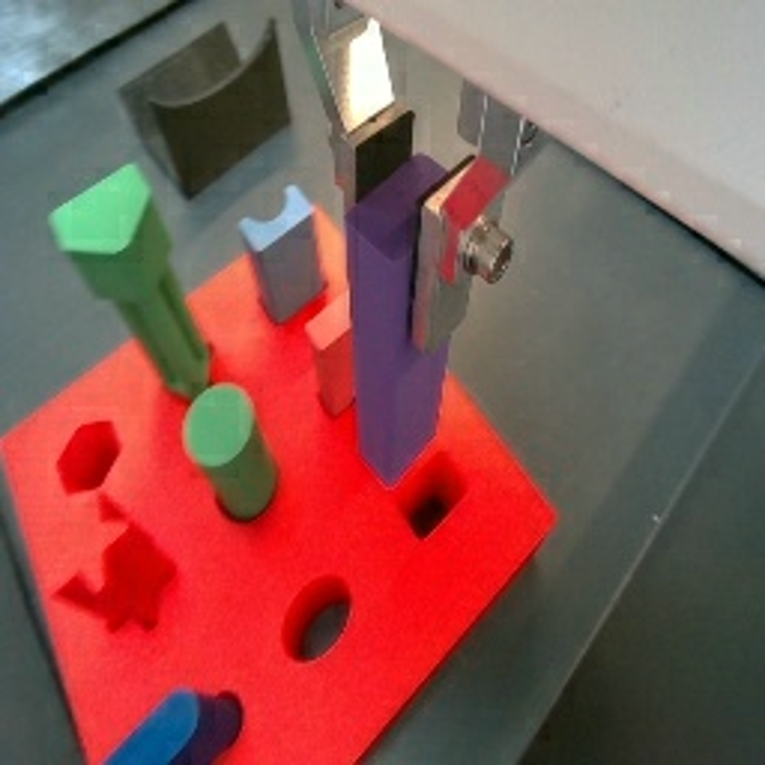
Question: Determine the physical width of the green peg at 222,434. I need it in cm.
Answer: about 2.9 cm

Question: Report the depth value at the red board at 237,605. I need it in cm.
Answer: about 23.4 cm

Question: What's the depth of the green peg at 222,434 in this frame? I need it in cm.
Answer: about 21.5 cm

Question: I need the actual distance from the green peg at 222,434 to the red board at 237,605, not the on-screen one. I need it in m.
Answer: about 0.069 m

